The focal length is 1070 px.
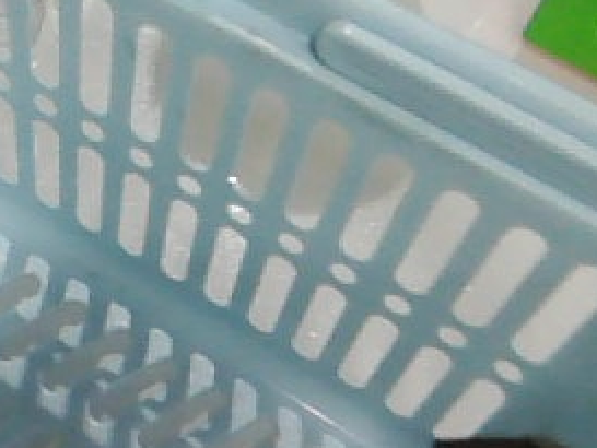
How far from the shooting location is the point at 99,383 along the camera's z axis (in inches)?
15.69

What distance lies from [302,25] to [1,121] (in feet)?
0.478

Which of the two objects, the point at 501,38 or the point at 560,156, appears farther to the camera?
the point at 501,38

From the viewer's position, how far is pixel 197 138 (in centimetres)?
32.0

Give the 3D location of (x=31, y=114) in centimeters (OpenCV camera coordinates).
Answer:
(-8.9, -3.7, 35.4)

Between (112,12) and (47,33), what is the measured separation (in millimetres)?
48

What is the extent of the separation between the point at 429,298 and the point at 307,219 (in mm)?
43

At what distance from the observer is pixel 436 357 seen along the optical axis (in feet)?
1.145

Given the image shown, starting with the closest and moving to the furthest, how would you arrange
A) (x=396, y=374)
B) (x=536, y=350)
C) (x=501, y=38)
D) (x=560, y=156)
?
(x=560, y=156)
(x=536, y=350)
(x=396, y=374)
(x=501, y=38)

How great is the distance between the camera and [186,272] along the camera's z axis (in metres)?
0.385

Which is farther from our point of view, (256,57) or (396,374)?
(396,374)

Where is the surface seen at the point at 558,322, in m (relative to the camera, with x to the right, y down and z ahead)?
(0.072, 0.028, 0.317)

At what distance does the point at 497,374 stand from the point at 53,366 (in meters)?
0.164

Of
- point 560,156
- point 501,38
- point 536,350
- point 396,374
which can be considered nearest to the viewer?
point 560,156

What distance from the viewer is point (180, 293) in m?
0.403

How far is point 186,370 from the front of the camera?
406mm

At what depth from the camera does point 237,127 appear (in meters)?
0.299

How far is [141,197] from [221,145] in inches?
2.56

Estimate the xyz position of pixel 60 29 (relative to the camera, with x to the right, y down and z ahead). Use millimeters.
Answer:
(-68, -56, 301)

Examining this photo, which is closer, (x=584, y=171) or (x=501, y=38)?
(x=584, y=171)

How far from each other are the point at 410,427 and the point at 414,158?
5.52 inches

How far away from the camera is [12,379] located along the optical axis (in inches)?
15.49

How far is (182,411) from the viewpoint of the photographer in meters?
0.399
